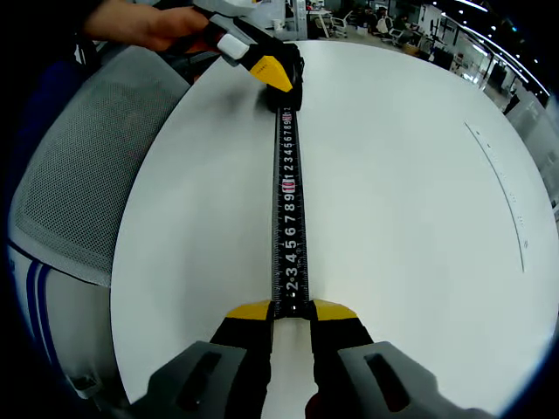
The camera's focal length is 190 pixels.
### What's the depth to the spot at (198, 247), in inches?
6.1 inches

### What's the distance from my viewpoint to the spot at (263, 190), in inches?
6.8 inches

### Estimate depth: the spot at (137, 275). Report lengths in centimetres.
14.7 centimetres

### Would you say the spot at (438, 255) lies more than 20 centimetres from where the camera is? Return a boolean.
false

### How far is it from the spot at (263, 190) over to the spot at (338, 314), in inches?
4.9 inches

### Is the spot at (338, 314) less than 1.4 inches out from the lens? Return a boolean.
false

